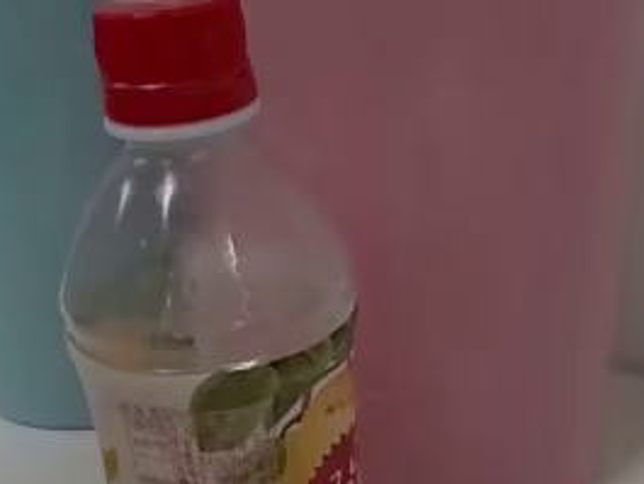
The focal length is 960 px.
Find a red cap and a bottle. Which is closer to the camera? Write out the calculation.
Red cap: pixel (176, 62), depth ≈ 18.1 cm
Bottle: pixel (232, 424), depth ≈ 20.3 cm
Comparison: 18.1 < 20.3
Answer: red cap
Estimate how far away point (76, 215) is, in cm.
37.8
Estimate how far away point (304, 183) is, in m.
0.275
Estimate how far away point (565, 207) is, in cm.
28.3
